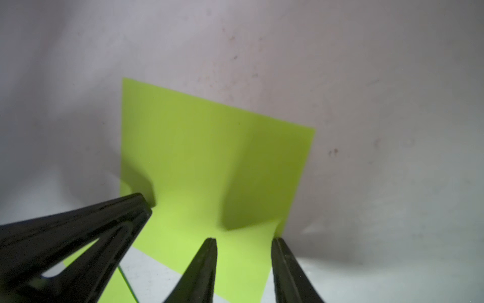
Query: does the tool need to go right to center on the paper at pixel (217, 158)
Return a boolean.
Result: False
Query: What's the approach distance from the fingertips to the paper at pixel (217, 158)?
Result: Roughly 1.9 centimeters
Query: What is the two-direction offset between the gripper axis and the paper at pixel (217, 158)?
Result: 1.5 centimeters left, 4.2 centimeters up
